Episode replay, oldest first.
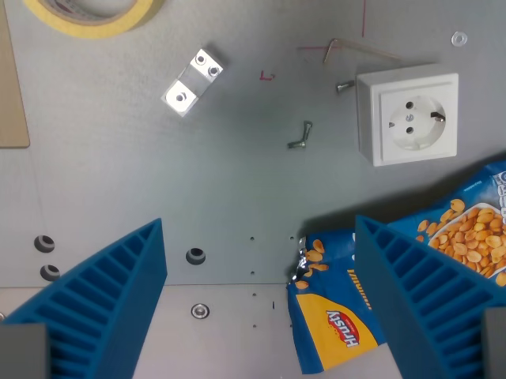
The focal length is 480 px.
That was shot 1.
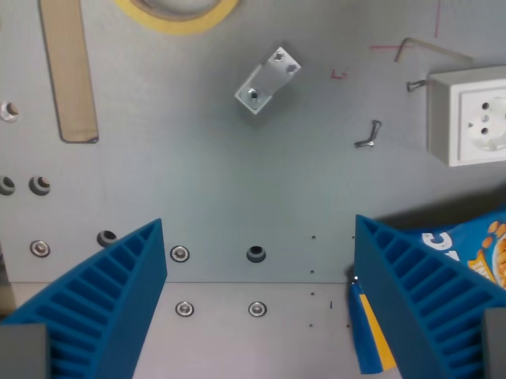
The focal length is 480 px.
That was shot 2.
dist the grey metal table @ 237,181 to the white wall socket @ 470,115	18.8 centimeters
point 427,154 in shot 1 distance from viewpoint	35.5 centimeters
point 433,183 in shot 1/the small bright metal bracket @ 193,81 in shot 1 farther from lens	point 433,183 in shot 1
